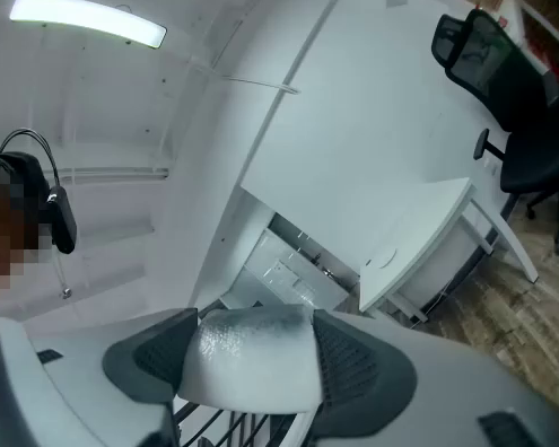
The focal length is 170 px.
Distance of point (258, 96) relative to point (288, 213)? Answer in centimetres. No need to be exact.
approx 123 centimetres
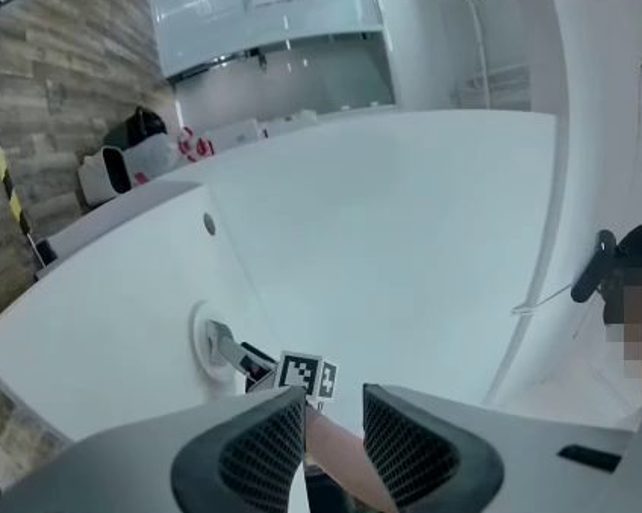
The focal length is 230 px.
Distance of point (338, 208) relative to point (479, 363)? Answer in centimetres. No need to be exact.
approx 150 centimetres
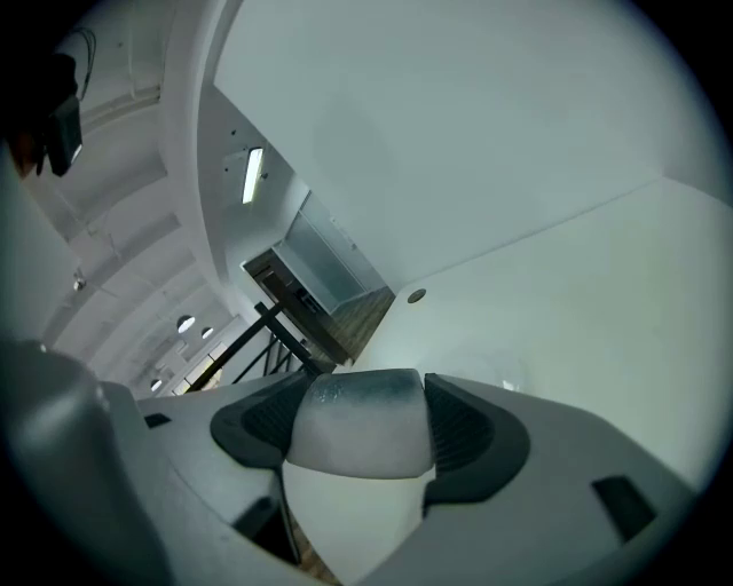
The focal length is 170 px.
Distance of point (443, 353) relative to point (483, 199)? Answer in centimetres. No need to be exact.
approx 36 centimetres
